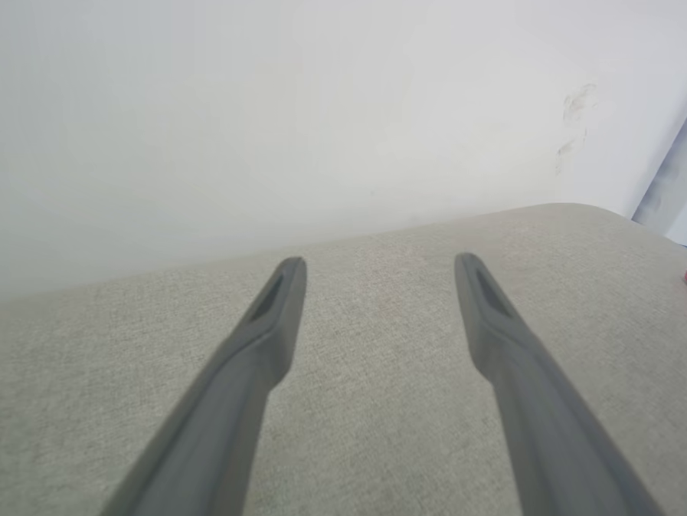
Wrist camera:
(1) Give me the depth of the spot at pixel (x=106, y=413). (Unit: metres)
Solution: It's roughly 0.199 metres from the lens.
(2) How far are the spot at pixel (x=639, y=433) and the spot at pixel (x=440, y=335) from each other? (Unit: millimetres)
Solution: I'd say 127 millimetres.
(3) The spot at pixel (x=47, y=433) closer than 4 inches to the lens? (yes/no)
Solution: no
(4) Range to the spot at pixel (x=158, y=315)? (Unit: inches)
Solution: 10.4 inches, roughly.
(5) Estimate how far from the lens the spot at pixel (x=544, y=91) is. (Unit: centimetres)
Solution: Roughly 57.1 centimetres from the viewpoint.
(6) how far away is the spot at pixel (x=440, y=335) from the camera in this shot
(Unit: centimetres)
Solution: Roughly 25.2 centimetres.
